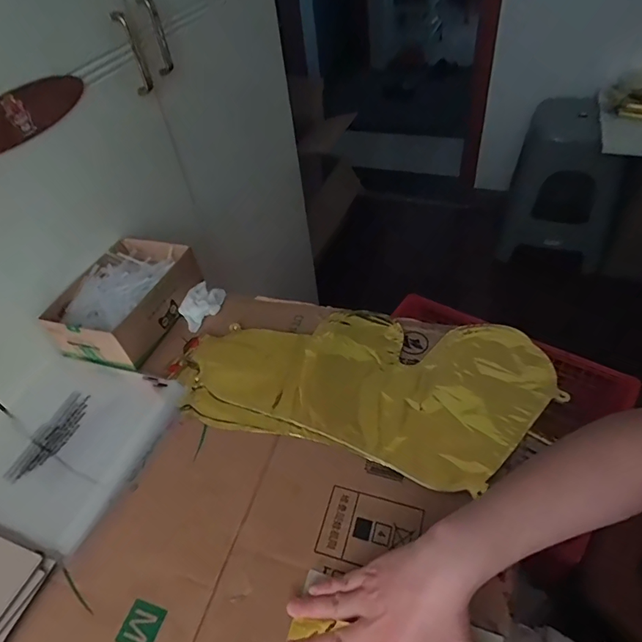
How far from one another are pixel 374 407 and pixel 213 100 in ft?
3.327

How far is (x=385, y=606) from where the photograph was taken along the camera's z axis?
1.126 feet

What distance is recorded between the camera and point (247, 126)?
1239mm

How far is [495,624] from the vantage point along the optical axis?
372 millimetres

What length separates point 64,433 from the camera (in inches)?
21.26

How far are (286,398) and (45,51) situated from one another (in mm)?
635

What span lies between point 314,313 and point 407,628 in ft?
1.279

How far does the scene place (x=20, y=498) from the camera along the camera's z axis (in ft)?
1.915

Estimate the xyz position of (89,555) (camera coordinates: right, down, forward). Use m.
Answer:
(-0.223, 0.226, 0.439)

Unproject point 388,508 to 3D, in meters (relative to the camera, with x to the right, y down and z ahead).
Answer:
(0.066, 0.183, 0.443)

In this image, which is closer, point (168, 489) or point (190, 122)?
point (168, 489)

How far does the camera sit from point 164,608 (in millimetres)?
400

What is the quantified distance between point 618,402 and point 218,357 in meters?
0.787

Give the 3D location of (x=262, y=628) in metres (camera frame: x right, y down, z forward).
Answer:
(-0.050, 0.260, 0.385)

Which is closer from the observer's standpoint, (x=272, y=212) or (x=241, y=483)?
(x=241, y=483)

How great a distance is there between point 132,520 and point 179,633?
0.120m

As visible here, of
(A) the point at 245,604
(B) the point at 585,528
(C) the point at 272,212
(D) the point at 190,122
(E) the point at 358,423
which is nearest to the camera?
(B) the point at 585,528

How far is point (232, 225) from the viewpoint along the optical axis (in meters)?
1.379

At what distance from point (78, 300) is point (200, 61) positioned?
2.668 feet

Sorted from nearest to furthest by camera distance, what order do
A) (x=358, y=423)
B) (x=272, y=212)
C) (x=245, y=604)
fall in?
(x=245, y=604), (x=358, y=423), (x=272, y=212)

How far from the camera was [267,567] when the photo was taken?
414 mm

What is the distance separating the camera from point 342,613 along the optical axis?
37.5cm

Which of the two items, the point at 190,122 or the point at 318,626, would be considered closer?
the point at 318,626
